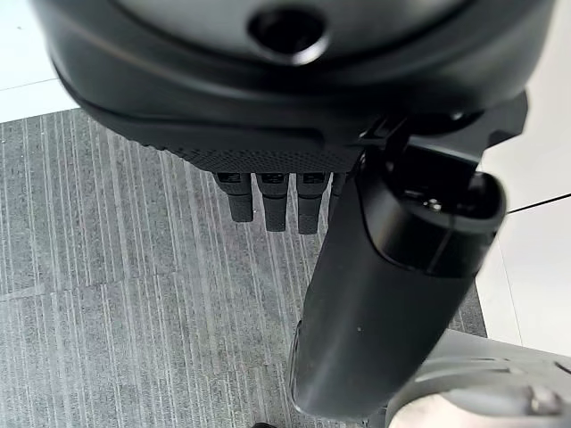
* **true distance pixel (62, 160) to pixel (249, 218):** 26 inches
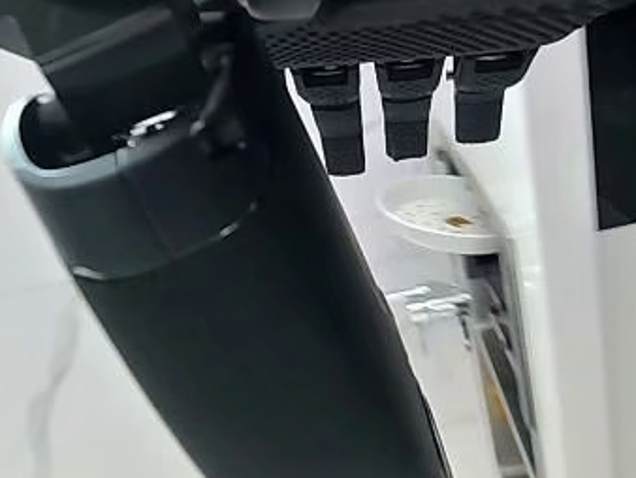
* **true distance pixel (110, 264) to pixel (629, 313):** 19 inches
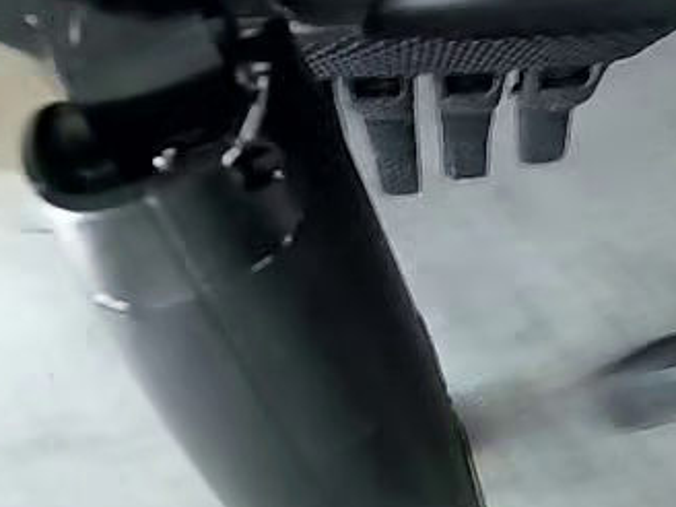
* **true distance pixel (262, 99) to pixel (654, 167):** 23 inches
